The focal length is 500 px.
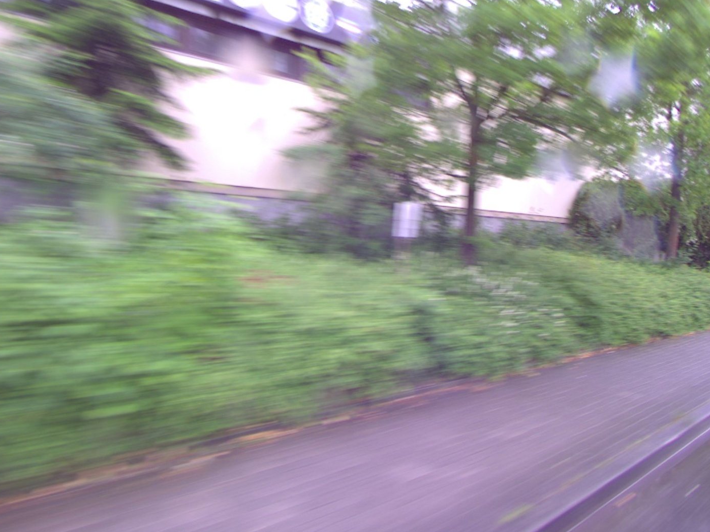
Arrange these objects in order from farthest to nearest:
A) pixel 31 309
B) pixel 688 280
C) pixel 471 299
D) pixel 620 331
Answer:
pixel 688 280 → pixel 620 331 → pixel 471 299 → pixel 31 309

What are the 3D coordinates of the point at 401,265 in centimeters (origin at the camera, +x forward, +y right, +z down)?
(673, 63, 0)

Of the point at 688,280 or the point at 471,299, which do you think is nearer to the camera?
the point at 471,299

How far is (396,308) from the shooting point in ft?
15.6

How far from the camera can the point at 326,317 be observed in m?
4.39

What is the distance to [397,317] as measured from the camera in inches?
189

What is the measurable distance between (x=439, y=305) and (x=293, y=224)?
4.32m

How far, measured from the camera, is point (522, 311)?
21.0 feet

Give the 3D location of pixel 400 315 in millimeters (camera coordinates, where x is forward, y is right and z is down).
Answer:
(5069, 461, 479)

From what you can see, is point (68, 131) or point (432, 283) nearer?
point (68, 131)

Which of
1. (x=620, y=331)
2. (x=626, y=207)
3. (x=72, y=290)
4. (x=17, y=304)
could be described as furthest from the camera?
(x=626, y=207)

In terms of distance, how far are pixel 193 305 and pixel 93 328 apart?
3.45ft

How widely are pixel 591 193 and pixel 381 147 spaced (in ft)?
36.1

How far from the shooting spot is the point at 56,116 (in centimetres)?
537

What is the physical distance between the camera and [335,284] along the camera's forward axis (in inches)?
209

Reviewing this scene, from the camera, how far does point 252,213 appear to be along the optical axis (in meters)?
9.66

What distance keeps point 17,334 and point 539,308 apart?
19.1ft

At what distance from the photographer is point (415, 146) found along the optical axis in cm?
661

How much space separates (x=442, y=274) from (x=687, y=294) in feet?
23.0

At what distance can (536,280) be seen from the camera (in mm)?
7642

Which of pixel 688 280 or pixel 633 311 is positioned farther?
pixel 688 280

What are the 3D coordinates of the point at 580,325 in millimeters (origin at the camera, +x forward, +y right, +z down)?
(7642, 3429, 869)

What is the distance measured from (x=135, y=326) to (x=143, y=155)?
4441 millimetres
